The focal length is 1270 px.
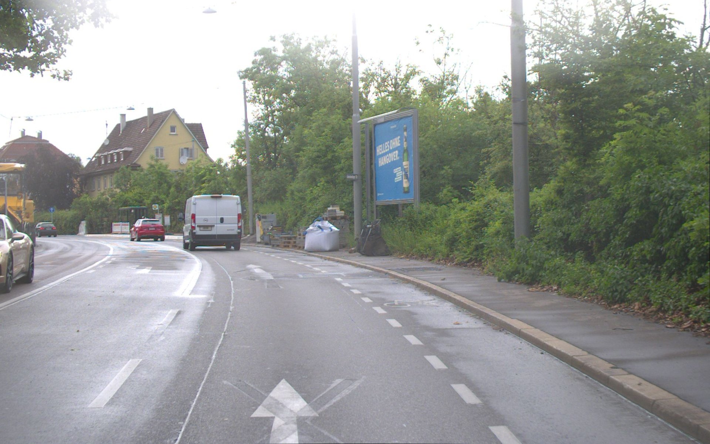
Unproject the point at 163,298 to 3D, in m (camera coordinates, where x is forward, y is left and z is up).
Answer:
(20.36, 3.04, -1.29)

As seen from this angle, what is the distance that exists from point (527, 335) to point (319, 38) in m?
60.0

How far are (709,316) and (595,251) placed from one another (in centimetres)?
637

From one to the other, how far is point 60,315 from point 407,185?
2370cm

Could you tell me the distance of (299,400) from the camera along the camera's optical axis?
9899mm

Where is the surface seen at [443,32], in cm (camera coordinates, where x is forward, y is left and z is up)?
(5220, -374, 755)

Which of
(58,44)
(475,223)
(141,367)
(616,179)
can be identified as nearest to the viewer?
(141,367)

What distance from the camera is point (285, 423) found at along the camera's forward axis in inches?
347

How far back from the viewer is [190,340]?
14.2m

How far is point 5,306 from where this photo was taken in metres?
19.0

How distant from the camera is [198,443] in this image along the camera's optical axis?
8121mm

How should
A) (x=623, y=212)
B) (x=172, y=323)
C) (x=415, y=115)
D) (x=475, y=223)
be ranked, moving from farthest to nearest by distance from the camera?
1. (x=415, y=115)
2. (x=475, y=223)
3. (x=623, y=212)
4. (x=172, y=323)

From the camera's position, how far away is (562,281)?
63.9ft

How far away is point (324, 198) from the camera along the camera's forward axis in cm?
5571

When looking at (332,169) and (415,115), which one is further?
(332,169)

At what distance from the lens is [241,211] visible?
4994cm

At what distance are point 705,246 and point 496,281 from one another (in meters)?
7.74

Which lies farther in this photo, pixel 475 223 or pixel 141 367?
pixel 475 223

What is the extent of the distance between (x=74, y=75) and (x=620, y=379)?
17.4 m

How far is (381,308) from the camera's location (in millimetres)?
18545

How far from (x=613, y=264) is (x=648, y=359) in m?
6.98

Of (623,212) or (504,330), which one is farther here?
(623,212)

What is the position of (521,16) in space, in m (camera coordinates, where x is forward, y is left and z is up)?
(22.35, -2.98, 3.53)
